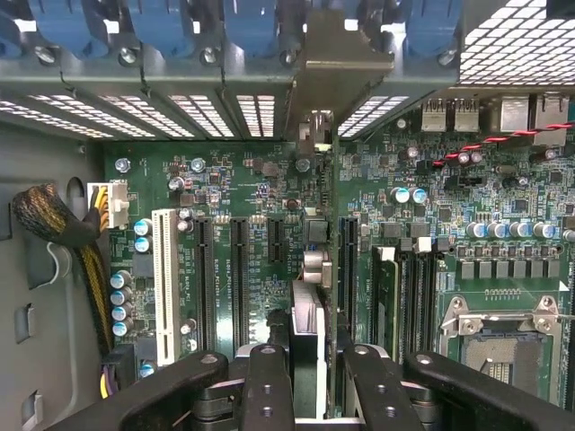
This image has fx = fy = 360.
Question: Is the gpu at (307, 333) more in the foreground than the motherboard at (269, 197)?
Options: No | Yes
Answer: Yes

Question: Is the spot at pixel (555, 32) more in the foreground than the spot at pixel (406, 185)?
Options: Yes | No
Answer: Yes

Question: Is the spot at pixel (76, 127) more in the foreground than the spot at pixel (555, 387)?
Options: No | Yes
Answer: Yes

